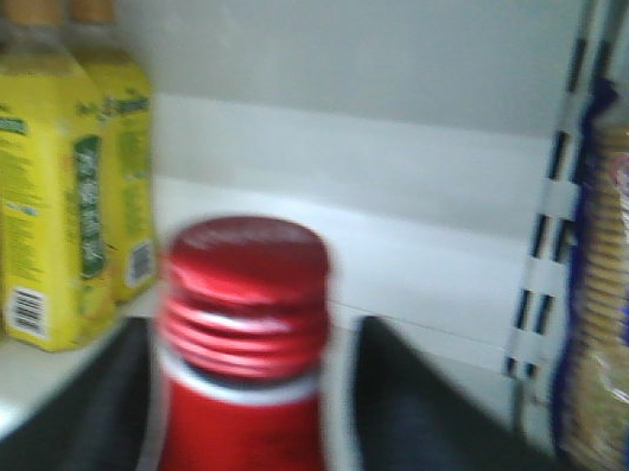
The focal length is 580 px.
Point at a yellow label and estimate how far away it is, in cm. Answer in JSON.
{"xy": [42, 123], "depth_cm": 33.3}
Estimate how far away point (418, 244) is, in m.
0.40
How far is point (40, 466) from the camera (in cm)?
6.6
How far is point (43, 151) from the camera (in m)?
0.34
